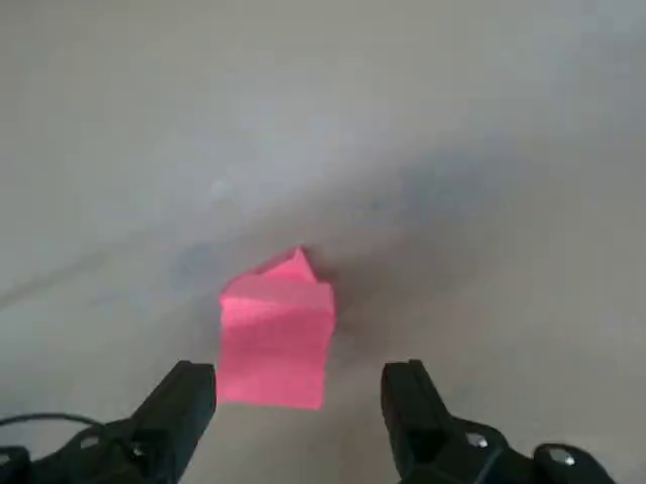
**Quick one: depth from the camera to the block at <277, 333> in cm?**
roughly 21 centimeters

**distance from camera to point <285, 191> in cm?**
roughly 32 centimeters

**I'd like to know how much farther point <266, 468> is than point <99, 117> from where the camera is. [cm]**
roughly 5 centimeters

